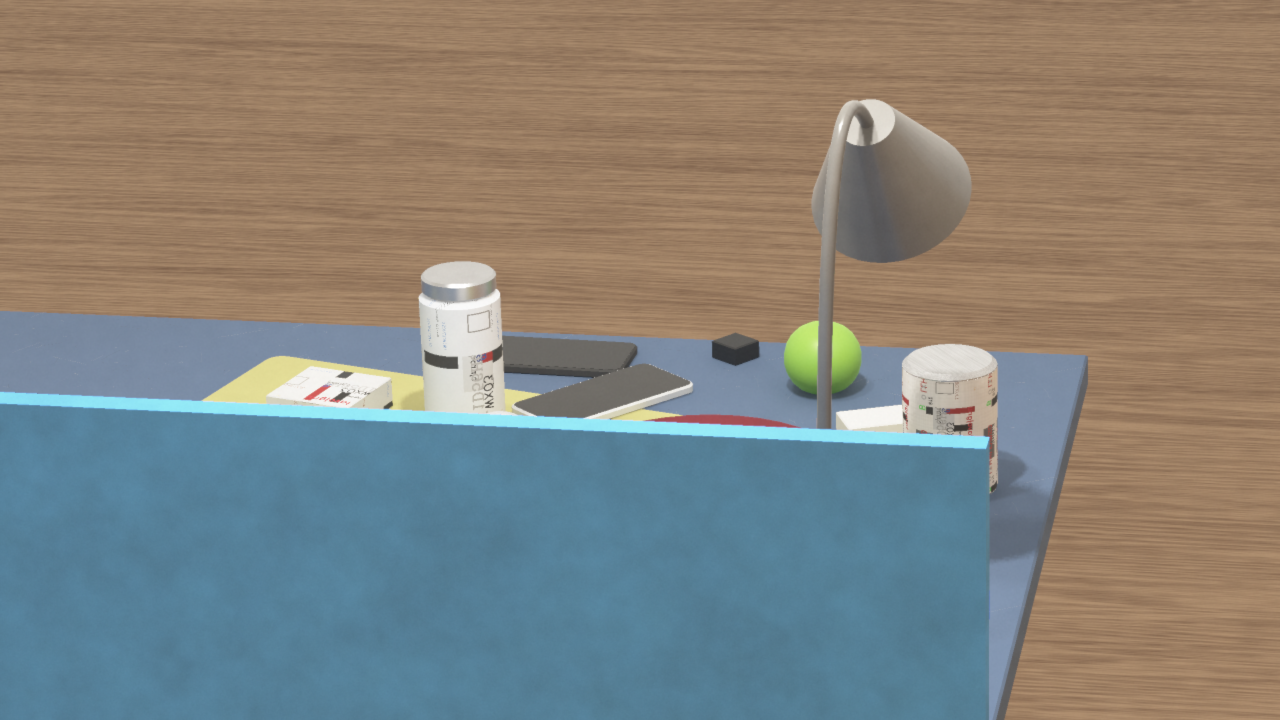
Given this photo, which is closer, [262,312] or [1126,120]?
[262,312]

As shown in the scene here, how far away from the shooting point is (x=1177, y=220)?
19.986ft

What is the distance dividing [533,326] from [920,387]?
284.2 cm

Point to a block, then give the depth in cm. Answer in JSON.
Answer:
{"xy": [735, 349], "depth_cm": 322.9}

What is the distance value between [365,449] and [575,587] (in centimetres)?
16.3

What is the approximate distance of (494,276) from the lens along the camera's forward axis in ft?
9.985

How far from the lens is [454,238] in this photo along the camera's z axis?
6.121m

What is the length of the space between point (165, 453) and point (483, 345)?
607 mm

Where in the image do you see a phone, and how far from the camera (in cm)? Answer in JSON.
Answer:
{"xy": [565, 356], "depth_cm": 324.7}

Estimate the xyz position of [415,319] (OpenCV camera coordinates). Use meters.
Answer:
(-0.344, -0.062, 5.765)

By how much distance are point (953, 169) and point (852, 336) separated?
1.601 ft

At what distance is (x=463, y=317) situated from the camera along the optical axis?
3028mm

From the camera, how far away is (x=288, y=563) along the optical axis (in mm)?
2480

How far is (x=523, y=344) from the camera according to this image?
327.9 centimetres

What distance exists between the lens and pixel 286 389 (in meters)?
3.143

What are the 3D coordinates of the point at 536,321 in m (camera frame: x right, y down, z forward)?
(-0.158, -0.059, 5.740)

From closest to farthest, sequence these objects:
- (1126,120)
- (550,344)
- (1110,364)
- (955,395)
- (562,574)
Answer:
(562,574)
(955,395)
(550,344)
(1110,364)
(1126,120)

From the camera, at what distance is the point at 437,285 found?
3026mm

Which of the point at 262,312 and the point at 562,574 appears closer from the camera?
the point at 562,574
